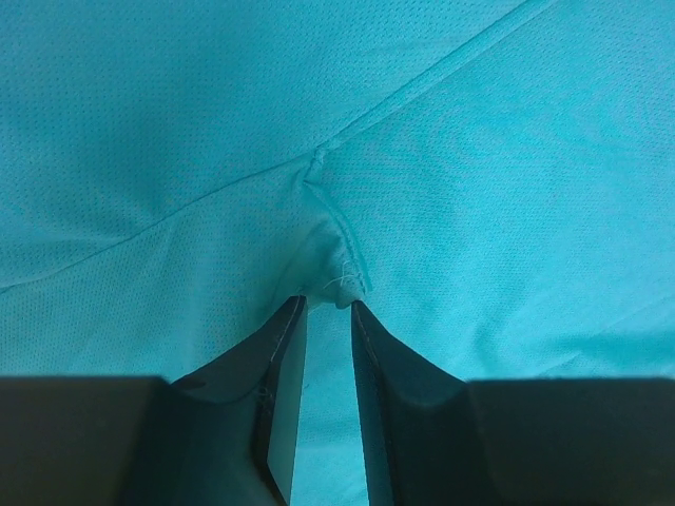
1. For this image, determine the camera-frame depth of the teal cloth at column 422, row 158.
14.1cm
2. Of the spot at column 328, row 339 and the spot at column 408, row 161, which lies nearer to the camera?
the spot at column 408, row 161
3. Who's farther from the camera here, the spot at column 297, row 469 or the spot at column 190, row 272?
the spot at column 297, row 469
